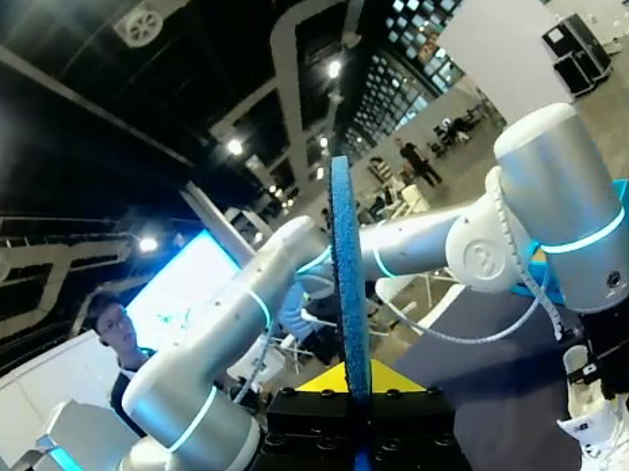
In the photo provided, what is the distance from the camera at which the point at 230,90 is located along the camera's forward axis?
5223 millimetres

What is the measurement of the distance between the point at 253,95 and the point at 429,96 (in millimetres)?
4299

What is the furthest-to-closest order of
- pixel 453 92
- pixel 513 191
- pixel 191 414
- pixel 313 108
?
pixel 313 108 → pixel 453 92 → pixel 191 414 → pixel 513 191

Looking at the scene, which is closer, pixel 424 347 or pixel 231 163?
pixel 424 347

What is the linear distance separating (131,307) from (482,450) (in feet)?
6.418

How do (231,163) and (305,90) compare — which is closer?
(305,90)

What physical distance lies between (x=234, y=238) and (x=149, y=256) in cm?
233.4

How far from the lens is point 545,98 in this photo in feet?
11.939

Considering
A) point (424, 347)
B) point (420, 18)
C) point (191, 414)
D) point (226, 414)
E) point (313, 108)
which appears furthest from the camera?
point (313, 108)

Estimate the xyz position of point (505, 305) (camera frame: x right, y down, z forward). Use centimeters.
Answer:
(53.0, 19.2, 65.2)

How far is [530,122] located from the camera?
0.167 m

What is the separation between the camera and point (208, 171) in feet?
21.606

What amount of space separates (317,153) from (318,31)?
326.6cm

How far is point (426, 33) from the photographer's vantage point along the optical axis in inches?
198.49

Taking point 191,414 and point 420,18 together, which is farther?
point 420,18

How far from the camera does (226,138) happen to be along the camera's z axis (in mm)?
6174

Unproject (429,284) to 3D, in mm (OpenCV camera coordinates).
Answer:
(1213, 521, 2816)

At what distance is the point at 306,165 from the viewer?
24.291 ft

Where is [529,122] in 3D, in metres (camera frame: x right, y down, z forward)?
(0.167, -0.097, 0.169)

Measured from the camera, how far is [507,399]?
0.413 metres

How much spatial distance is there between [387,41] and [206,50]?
4542 millimetres

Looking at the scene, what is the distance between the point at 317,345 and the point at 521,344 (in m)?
3.125

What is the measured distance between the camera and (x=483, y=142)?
538.7cm
